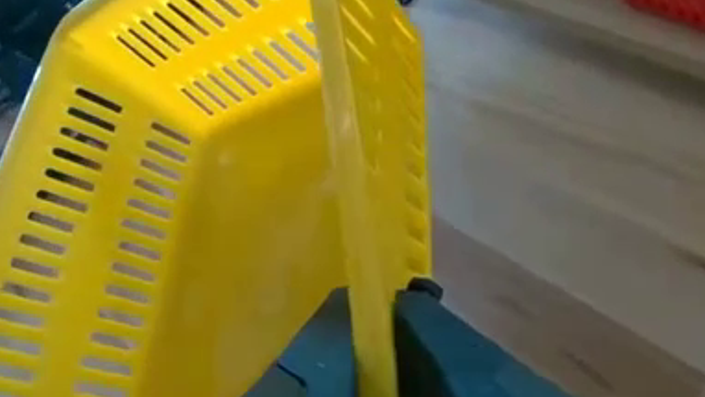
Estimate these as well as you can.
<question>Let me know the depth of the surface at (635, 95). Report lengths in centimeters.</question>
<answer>30.9 centimeters.</answer>
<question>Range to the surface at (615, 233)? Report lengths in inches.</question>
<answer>Close to 11.0 inches.</answer>
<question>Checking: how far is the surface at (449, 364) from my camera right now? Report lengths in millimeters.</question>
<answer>It's roughly 74 millimeters from the lens.</answer>
